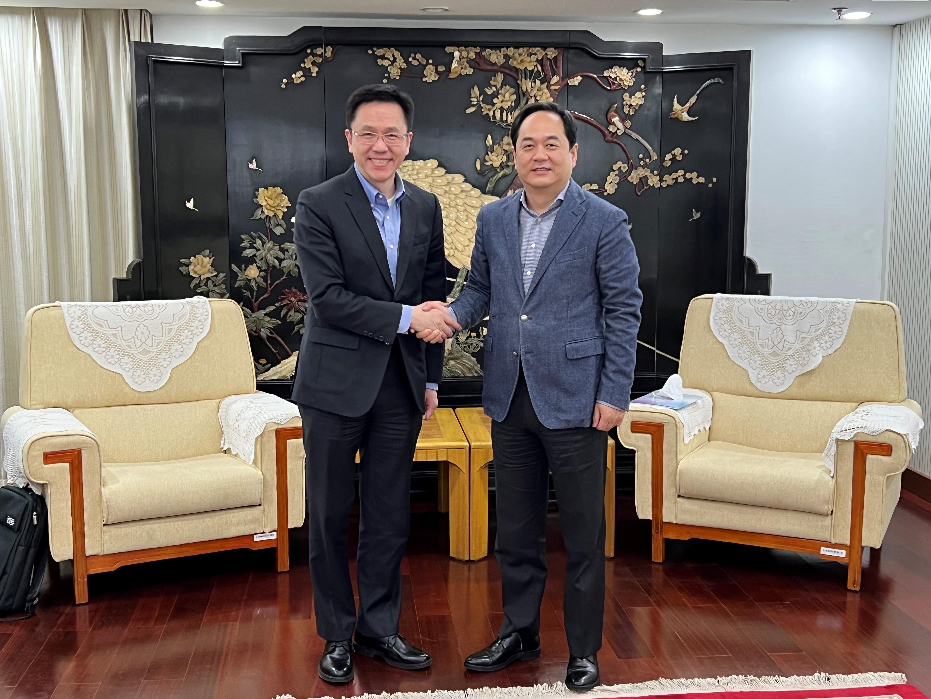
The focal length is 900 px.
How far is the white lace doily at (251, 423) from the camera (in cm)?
356.2
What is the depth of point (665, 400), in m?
3.67
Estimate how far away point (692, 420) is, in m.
3.71
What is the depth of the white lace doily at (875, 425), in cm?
328.3
